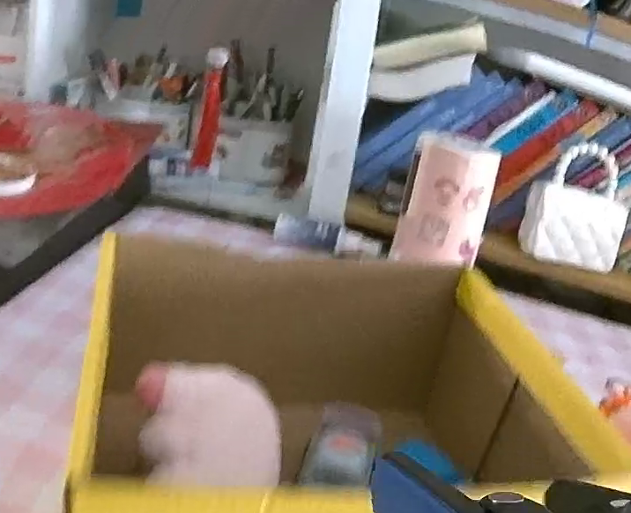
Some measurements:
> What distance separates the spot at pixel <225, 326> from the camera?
40.4 centimeters
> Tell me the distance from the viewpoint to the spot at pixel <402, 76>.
71.9 centimeters
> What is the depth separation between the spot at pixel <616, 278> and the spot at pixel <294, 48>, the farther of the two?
19.4 centimeters
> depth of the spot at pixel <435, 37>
71.3 centimeters
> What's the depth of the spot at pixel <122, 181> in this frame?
65.0 centimeters
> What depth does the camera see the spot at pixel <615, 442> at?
27.1 centimeters
